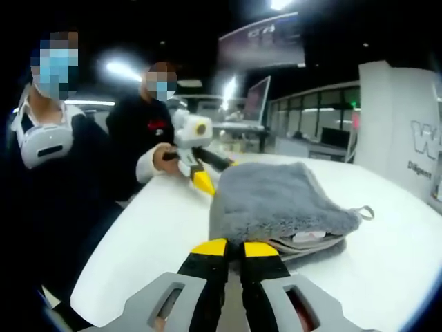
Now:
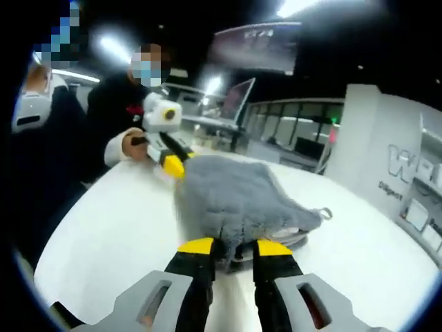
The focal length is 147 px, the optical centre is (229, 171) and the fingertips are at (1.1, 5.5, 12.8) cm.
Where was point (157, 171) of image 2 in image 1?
[191, 183]
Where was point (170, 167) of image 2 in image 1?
[200, 182]
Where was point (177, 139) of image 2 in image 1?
[213, 151]
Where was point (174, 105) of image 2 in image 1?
[203, 119]
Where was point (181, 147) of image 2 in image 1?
[221, 159]
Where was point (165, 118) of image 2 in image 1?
[197, 133]
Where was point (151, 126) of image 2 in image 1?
[184, 142]
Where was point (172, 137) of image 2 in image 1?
[207, 150]
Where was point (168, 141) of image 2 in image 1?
[203, 155]
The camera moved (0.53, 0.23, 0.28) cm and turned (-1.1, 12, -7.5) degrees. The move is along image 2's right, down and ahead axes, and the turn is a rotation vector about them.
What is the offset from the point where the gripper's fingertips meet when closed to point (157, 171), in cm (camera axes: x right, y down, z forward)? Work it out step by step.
Match in image 1: (191, 183)
Lens distortion: small
Without the rotation = (191, 183) rotated by (1.1, -12, 7.5) degrees = (155, 173)
Parallax in x = 155 - 157 = -2 px, too small to triangulate
Depth by eye ≈ 30.1 cm
Right of the camera ≈ -16.0 cm
Down from the camera ≈ -0.1 cm
From the fingertips = (right, down, depth) - fingertips = (-16.0, -0.1, 30.1) - (1.1, 5.5, 12.8) = (-17.1, -5.6, 17.3) cm
If I closed now, would that point be between the fingertips? no
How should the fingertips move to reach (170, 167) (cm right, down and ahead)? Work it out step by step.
Match in image 1: (200, 182)
Lens distortion: small
Without the rotation = (200, 182) rotated by (1.1, -12, 7.5) degrees = (165, 174)
Parallax in y = 174 - 167 = 7 px, too small to triangulate
Depth by eye ≈ 24.2 cm
Right of the camera ≈ -10.2 cm
Down from the camera ≈ -0.8 cm
From the fingertips = (right, down, depth) - fingertips = (-10.2, -0.8, 24.2) - (1.1, 5.5, 12.8) = (-11.3, -6.3, 11.4) cm
If I closed now, would that point be between the fingertips? no
